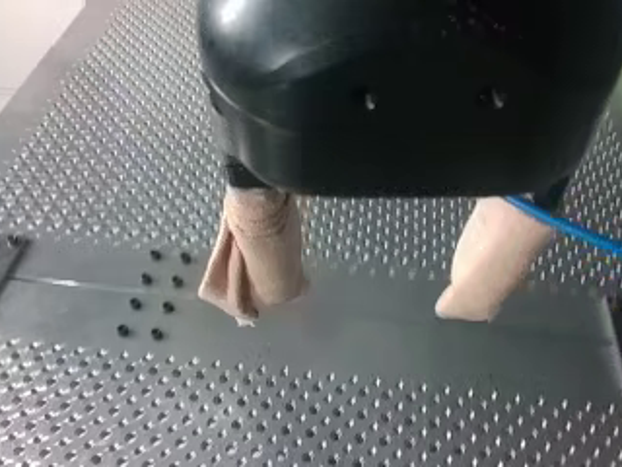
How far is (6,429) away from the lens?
0.480 metres

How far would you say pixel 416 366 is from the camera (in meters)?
0.517

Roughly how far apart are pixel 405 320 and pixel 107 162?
0.394 meters

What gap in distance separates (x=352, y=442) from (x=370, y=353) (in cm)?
8.5

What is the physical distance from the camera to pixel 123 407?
19.36 inches

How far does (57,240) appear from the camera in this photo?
62.1 cm

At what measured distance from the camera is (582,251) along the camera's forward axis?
61.0cm

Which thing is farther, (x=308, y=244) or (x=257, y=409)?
(x=308, y=244)

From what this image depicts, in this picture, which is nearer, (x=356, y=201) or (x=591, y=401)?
(x=591, y=401)

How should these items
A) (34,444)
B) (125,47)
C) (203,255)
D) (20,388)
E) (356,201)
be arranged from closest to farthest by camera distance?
(34,444) → (20,388) → (203,255) → (356,201) → (125,47)

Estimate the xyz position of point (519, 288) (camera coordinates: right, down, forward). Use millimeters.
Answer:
(209, 55, 579)

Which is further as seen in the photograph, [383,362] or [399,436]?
[383,362]

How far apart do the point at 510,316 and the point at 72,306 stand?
0.412 meters

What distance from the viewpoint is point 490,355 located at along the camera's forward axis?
52.5cm

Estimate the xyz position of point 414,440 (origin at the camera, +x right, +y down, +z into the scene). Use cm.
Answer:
(8.4, 16.8, 47.0)

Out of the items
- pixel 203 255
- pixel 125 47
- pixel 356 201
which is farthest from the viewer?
pixel 125 47

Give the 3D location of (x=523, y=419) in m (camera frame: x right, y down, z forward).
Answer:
(0.179, 0.156, 0.484)

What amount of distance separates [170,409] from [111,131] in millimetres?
392

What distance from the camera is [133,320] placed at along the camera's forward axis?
1.815ft

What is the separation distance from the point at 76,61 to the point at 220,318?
496mm

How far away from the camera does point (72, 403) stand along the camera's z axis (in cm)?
49.6

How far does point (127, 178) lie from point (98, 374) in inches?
9.96

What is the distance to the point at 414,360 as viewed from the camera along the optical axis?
52.1 cm
